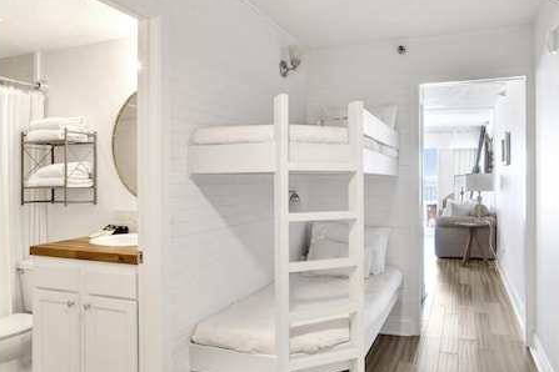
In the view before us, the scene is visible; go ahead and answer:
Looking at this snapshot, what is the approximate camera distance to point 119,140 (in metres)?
3.22

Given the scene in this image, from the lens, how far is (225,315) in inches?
98.5

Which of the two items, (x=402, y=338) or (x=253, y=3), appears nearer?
(x=253, y=3)

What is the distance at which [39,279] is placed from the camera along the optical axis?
257 centimetres

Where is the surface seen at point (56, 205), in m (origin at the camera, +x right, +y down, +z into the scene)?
(-1.76, 0.15, 3.51)

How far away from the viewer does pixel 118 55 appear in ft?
10.6

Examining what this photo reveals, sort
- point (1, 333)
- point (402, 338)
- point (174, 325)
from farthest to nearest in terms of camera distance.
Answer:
1. point (402, 338)
2. point (1, 333)
3. point (174, 325)

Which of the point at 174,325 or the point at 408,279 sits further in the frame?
the point at 408,279

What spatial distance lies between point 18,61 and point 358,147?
10.1ft

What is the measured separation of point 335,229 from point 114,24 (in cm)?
232

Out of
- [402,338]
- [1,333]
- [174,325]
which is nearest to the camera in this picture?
[174,325]

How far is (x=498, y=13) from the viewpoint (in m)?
3.04

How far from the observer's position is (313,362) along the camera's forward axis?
2.15 m

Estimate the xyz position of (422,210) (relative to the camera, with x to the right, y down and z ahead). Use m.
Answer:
(1.30, 0.22, 3.79)

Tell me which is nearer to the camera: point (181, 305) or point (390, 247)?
point (181, 305)

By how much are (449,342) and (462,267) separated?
123 inches

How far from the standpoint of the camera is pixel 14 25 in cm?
303

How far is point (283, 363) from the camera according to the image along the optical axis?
207cm

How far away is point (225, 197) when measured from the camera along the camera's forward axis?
271 cm

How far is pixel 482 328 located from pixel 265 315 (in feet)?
7.57

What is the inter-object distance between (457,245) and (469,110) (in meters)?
2.32

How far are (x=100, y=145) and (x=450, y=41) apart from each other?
2972 millimetres

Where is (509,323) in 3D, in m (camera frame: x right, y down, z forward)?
(2.12, 1.27, 3.78)
